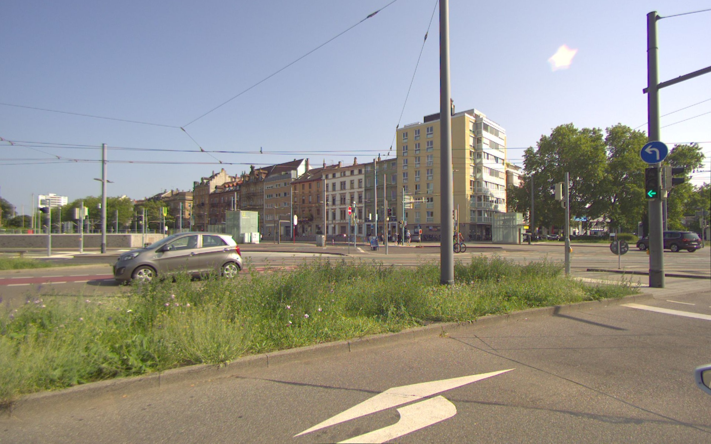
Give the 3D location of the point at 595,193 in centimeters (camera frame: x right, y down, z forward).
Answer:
(4116, -521, 6322)

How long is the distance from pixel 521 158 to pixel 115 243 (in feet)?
221

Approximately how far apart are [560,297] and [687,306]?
2395mm

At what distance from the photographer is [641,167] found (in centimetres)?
5944

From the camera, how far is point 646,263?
16001 millimetres

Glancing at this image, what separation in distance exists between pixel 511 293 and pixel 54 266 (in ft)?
52.5

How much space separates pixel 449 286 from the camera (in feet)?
22.7

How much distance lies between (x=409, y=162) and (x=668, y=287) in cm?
6740

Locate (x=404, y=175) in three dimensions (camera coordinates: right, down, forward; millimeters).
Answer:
(9607, -9968, 76306)

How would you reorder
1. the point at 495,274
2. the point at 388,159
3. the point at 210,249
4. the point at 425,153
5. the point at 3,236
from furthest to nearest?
1. the point at 388,159
2. the point at 425,153
3. the point at 3,236
4. the point at 210,249
5. the point at 495,274

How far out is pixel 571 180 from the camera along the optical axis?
6246cm

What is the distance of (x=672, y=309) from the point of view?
687 cm

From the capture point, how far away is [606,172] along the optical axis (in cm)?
5861

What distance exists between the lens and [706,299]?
309 inches

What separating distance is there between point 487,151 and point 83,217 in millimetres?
66330

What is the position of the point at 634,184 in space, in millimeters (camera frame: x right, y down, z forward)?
(44729, -6319, 59104)

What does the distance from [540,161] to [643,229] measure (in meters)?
22.9

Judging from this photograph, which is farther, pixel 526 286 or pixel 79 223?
pixel 79 223

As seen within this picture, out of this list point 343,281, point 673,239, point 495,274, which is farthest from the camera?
point 673,239

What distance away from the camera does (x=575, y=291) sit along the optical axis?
721 cm

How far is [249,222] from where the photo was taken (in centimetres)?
4918

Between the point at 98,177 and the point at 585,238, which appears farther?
the point at 585,238

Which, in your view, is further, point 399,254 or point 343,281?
point 399,254
